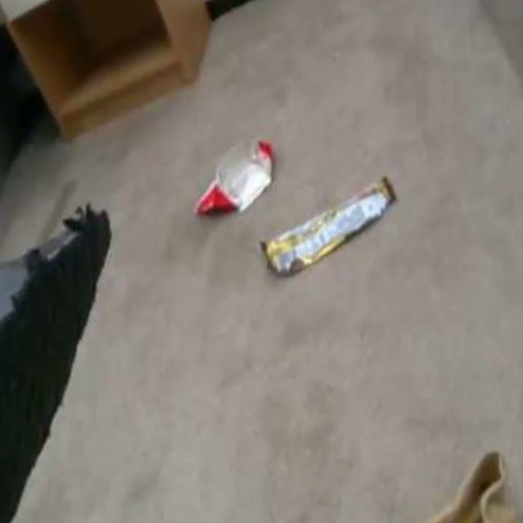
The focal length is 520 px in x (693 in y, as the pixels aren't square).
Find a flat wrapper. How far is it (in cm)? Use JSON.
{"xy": [328, 228], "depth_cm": 76.5}
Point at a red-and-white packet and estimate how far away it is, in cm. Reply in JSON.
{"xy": [235, 180], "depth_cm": 90.9}
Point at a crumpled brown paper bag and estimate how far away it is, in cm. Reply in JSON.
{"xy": [464, 517], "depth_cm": 41.0}
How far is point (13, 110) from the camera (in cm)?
156.8
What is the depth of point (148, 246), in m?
0.94
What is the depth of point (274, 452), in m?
0.58
